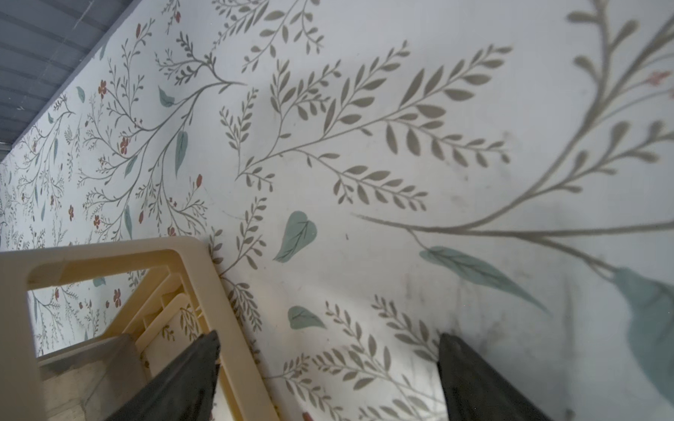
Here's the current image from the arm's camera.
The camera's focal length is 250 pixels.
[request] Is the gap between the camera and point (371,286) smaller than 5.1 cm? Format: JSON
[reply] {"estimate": false}
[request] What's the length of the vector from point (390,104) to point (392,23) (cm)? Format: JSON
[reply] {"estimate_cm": 3.2}
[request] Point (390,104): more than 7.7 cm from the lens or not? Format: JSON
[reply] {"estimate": true}
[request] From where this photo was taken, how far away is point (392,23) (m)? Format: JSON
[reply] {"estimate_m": 0.107}
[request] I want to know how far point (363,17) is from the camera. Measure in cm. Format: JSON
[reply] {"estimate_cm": 11.3}
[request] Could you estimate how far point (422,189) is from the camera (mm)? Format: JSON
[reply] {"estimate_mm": 102}
